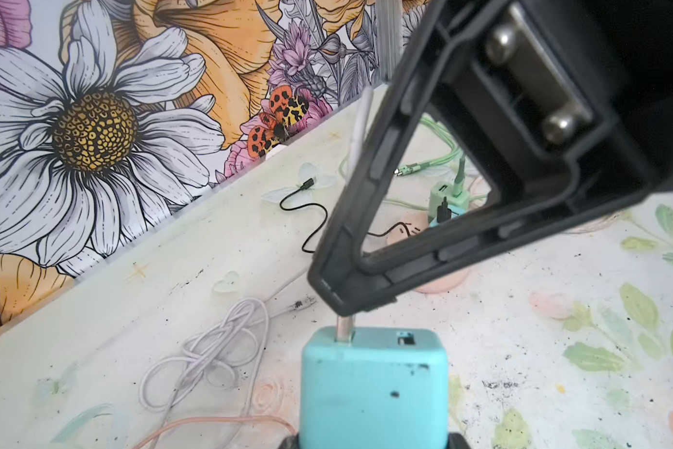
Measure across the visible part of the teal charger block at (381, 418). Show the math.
Physical size ~ 3.9 cm
Opposite edges: (300, 415), (447, 422)
Size in pixels = sqrt((447 - 300)**2 + (422 - 415)**2) = 147 px
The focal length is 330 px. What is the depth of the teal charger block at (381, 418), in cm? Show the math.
Distance = focal length * physical size / size in pixels = 330 * 3.9 / 147 = 8.8 cm
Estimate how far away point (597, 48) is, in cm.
6.5
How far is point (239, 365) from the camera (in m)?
0.34
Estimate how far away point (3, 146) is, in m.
0.36
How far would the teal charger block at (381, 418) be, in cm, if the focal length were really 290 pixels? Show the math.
Distance = focal length * physical size / size in pixels = 290 * 3.9 / 147 = 7.7 cm
